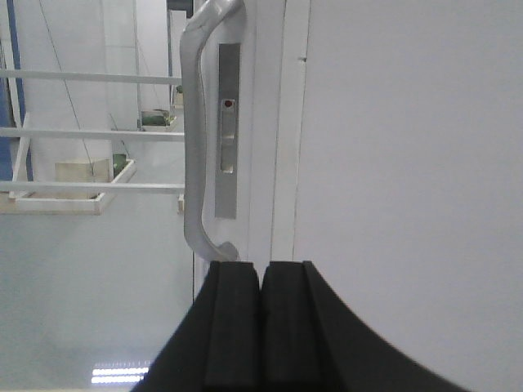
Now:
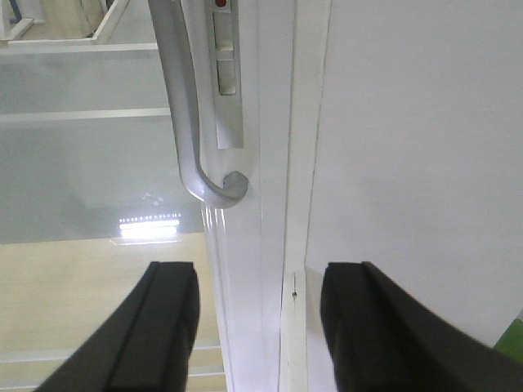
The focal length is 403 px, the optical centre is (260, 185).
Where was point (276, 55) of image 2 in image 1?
[264, 146]
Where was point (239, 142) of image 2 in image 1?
[232, 214]
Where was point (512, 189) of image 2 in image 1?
[463, 275]
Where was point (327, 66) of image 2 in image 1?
[301, 157]
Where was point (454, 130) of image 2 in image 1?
[403, 215]
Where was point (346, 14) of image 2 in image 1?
[312, 120]
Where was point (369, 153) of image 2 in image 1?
[338, 232]
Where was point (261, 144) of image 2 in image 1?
[250, 218]
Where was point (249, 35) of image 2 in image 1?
[245, 130]
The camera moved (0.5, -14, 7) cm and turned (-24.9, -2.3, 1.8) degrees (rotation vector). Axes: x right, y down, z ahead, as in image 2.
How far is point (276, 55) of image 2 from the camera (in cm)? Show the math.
Match in image 1: (264, 146)
Lens distortion: small
Corrected for the turn = (264, 146) rotated by (24.9, 2.3, -1.8) degrees = (278, -52)
Shift in y = -52 − 55 = -107 px
Pixels from centre = -52 − 185 = -237 px
Depth = (focal length × move down − pixels from centre × move ahead) ÷ shift = (403 × (-14) − (-237) × 7) ÷ (-107) = (-5642 − (-1659)) ÷ (-107) = -3983 ÷ (-107) = 37.2 cm
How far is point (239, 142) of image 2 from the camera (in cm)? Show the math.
Match in image 1: (232, 214)
Lens distortion: small
Corrected for the turn = (232, 214) rotated by (24.9, 2.3, -1.8) degrees = (245, 33)
Shift in y = 33 − 142 = -109 px
Pixels from centre = 33 − 185 = -152 px
Depth = (focal length × move down − pixels from centre × move ahead) ÷ shift = (403 × (-14) − (-152) × 7) ÷ (-109) = (-5642 − (-1064)) ÷ (-109) = -4578 ÷ (-109) = 42.0 cm
